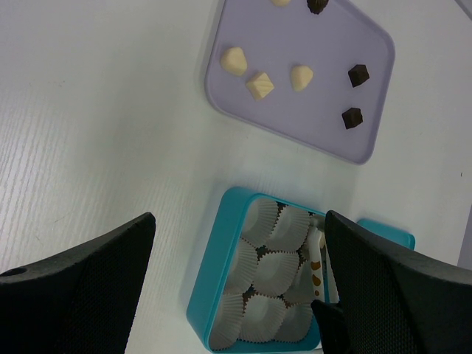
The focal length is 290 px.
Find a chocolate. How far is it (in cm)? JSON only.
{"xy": [358, 74], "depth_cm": 43.3}
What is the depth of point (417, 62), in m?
0.53
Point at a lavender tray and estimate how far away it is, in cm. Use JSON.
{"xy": [279, 38], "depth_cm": 37.3}
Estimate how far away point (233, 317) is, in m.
0.35
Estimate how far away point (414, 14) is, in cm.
51.2
